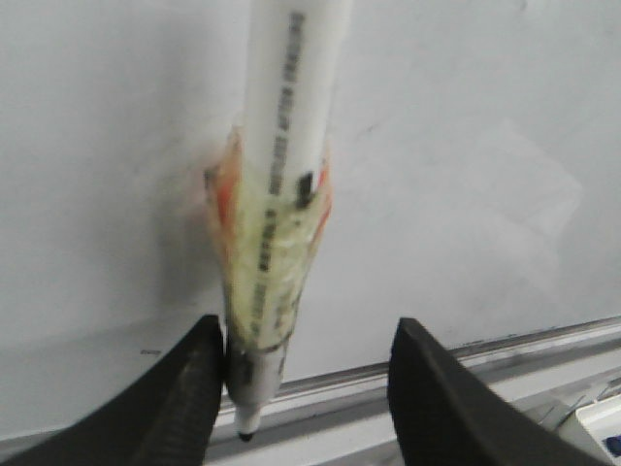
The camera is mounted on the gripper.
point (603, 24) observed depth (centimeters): 11.6
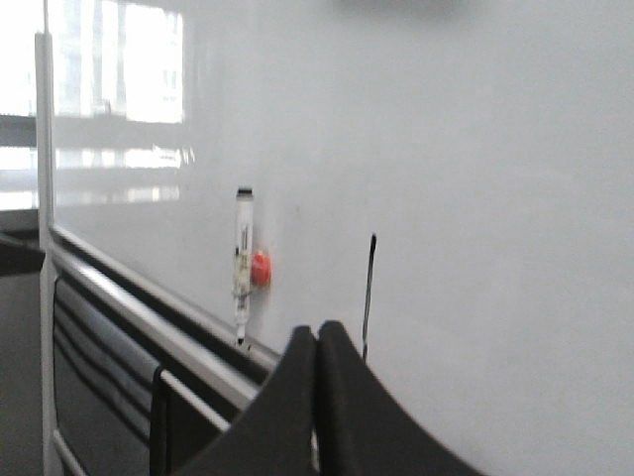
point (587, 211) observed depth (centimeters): 24.2
